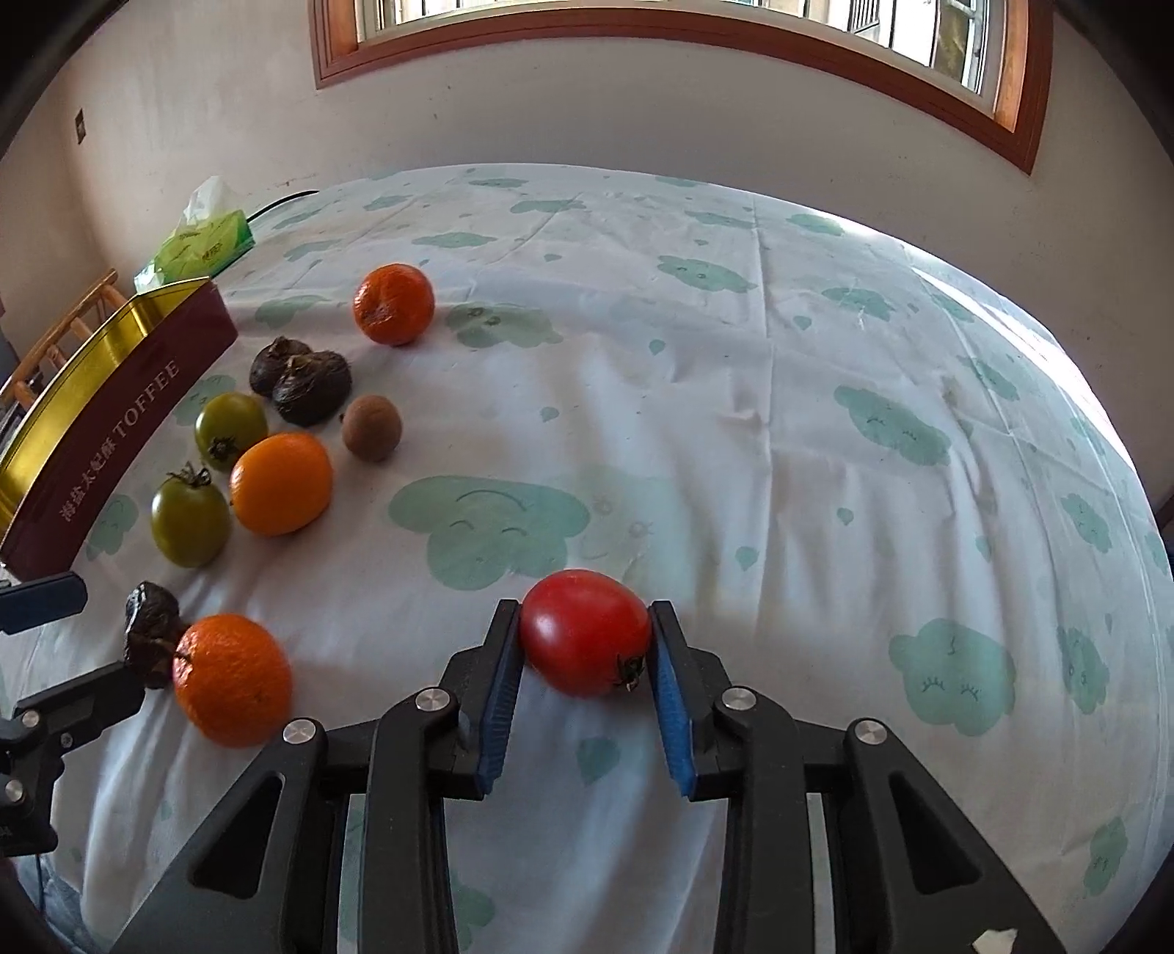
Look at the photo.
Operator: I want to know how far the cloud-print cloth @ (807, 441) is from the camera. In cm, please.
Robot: 17.3 cm
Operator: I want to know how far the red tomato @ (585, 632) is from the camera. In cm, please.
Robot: 10.0 cm
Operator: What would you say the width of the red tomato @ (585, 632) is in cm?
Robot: 3.2 cm
